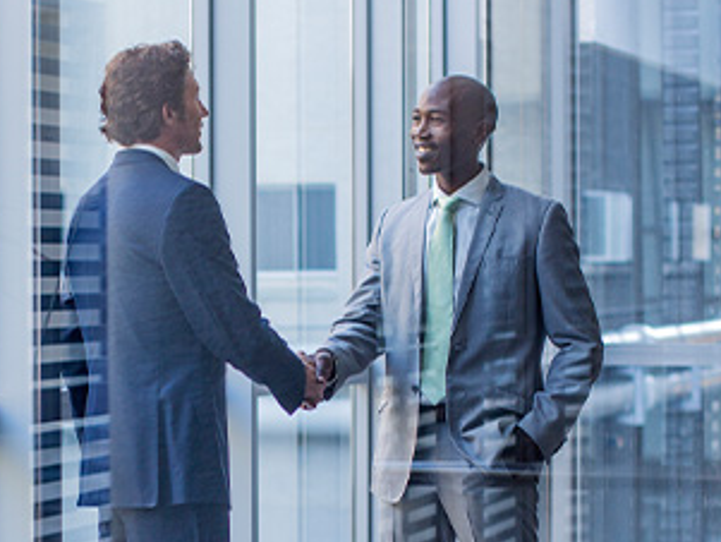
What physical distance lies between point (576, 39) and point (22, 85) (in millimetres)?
1552

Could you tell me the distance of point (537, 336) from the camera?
329 centimetres

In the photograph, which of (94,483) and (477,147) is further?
(477,147)

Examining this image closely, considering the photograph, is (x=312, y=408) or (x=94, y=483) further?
(x=312, y=408)

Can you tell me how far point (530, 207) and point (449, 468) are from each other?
2.05ft

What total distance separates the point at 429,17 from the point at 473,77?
1.14 ft

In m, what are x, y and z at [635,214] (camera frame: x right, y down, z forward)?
(0.68, -0.14, 3.80)

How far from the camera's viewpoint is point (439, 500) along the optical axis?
346 cm

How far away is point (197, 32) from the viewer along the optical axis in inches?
141

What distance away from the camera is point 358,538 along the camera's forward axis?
4.08 metres

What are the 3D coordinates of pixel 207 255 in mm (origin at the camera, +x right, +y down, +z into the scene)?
(-295, -30, 2869)

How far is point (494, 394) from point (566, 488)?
0.56 meters

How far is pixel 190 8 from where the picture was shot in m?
3.57

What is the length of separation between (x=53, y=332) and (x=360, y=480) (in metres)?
1.36

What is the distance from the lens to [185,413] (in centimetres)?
287

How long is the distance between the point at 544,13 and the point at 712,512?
1319mm

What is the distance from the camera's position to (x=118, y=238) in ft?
9.48

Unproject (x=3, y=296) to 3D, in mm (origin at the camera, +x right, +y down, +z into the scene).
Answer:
(-690, 48, 2854)

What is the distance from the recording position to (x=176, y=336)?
2.85 m

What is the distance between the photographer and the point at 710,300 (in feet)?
11.8

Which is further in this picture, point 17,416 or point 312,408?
point 312,408
